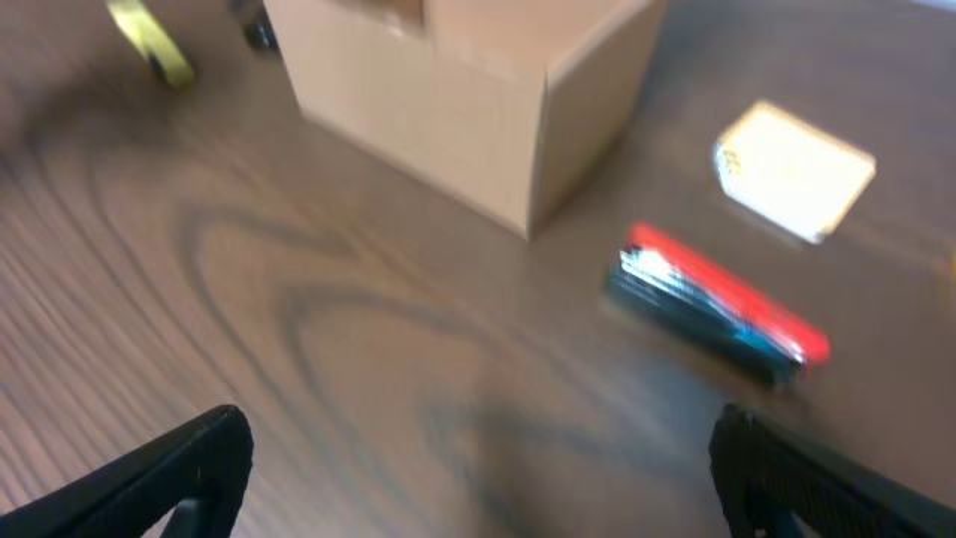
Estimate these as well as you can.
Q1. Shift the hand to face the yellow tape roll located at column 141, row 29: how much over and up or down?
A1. Left: 0.267 m / up: 0.085 m

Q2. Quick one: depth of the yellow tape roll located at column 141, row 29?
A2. ~0.382 m

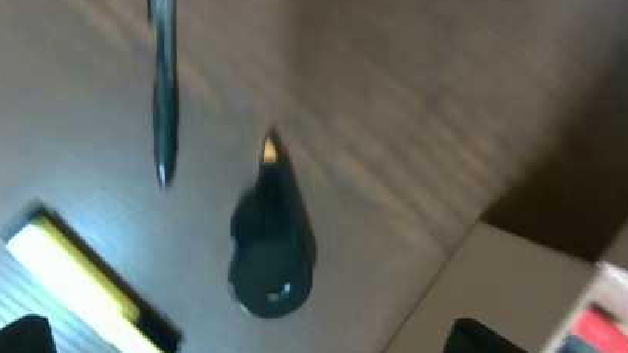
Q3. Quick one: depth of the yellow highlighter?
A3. ~0.269 m

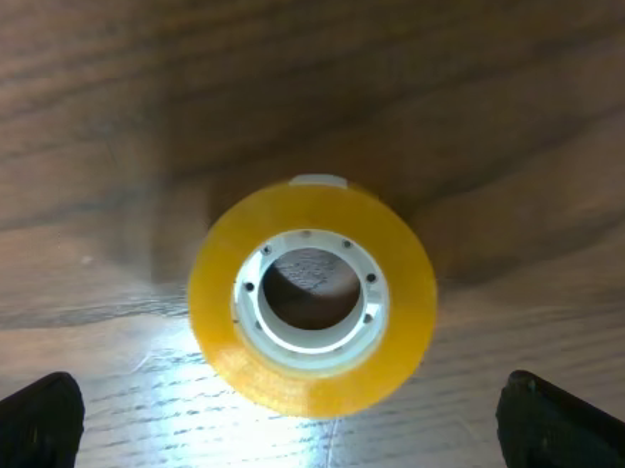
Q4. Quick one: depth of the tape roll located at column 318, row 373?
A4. ~0.107 m

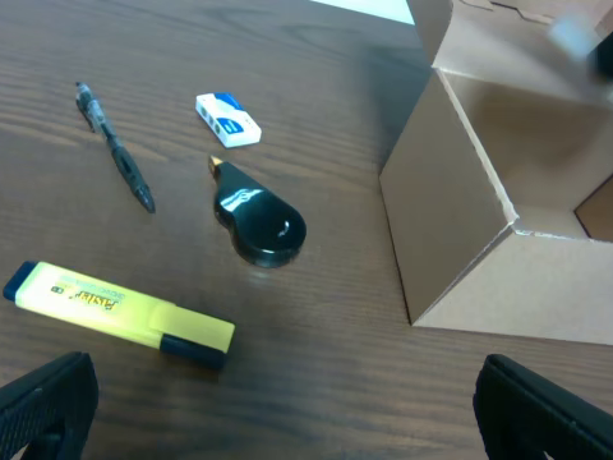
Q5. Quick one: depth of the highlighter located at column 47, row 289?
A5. ~0.206 m

